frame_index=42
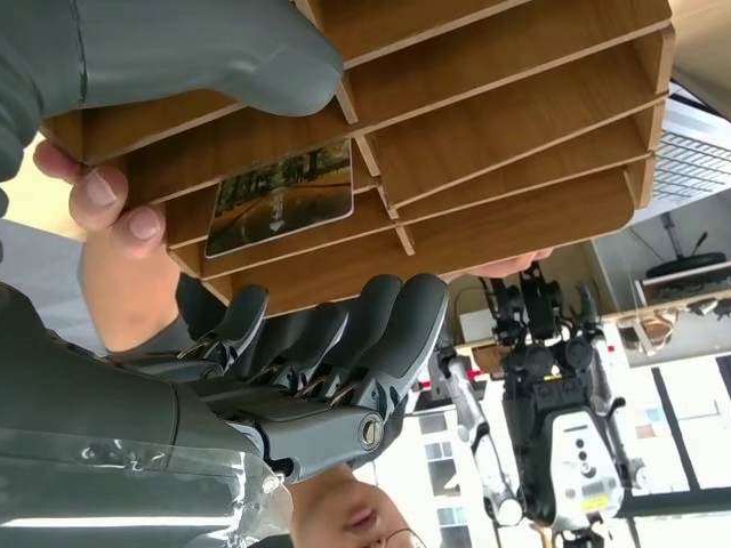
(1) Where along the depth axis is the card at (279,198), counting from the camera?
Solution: 17 centimetres, roughly.
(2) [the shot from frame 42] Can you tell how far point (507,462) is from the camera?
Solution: Point (507,462) sits about 186 centimetres away.
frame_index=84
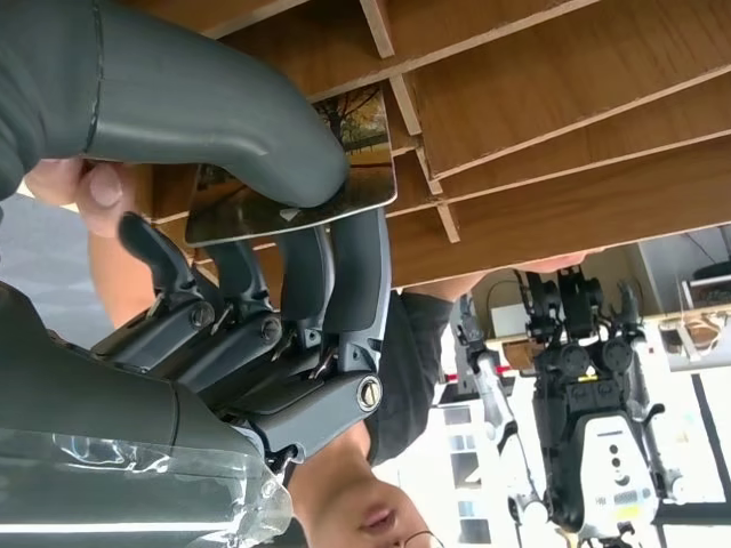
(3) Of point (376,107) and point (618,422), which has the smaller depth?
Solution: Point (376,107), by the look of it.
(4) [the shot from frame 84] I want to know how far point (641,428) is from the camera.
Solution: Somewhere near 192 centimetres.
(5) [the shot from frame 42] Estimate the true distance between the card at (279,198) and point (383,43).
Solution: Around 6 centimetres.
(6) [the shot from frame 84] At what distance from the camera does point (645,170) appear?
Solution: Roughly 17 centimetres.
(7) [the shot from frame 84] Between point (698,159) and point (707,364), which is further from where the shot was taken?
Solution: Point (707,364) is further away.
